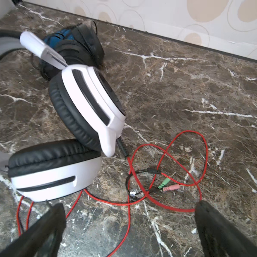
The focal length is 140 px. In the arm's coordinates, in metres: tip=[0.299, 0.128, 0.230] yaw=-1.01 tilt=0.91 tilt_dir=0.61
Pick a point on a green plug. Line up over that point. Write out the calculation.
Green plug: pixel (163, 183)
Where the gripper would land: (136, 202)
Error right in the image ≈ 0.058 m
Error up in the image ≈ 0.033 m
Image right, in the arm's axes = (cos(yaw), sin(yaw)) = (cos(-1.01), sin(-1.01)) = (0.532, -0.847)
Image up, in the arm's axes = (-sin(yaw), cos(yaw)) = (0.847, 0.532)
Move = error right × image right + error up × image up = 0.058 × (0.532, -0.847) + 0.033 × (0.847, 0.532) = (0.059, -0.032) m
Target = tip + move = (0.299, 0.128) + (0.059, -0.032) = (0.358, 0.096) m
Distance to move = √(0.059² + (-0.032)²) = 0.067 m
Lined up before moving (within 0.02 m)? 0.067 ≥ 0.02, so no
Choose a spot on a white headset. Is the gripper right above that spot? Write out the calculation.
White headset: pixel (85, 95)
Where the gripper would land: (136, 202)
Error right in the image ≈ -0.043 m
Error up in the image ≈ 0.092 m
Image right, in the arm's axes = (cos(yaw), sin(yaw)) = (cos(-1.01), sin(-1.01)) = (0.532, -0.847)
Image up, in the arm's axes = (-sin(yaw), cos(yaw)) = (0.847, 0.532)
Move = error right × image right + error up × image up = -0.043 × (0.532, -0.847) + 0.092 × (0.847, 0.532) = (0.055, 0.085) m
Target = tip + move = (0.299, 0.128) + (0.055, 0.085) = (0.354, 0.213) m
Distance to move = √(0.055² + 0.085²) = 0.101 m
Lined up (within 0.02 m)? 0.101 ≥ 0.02, so no
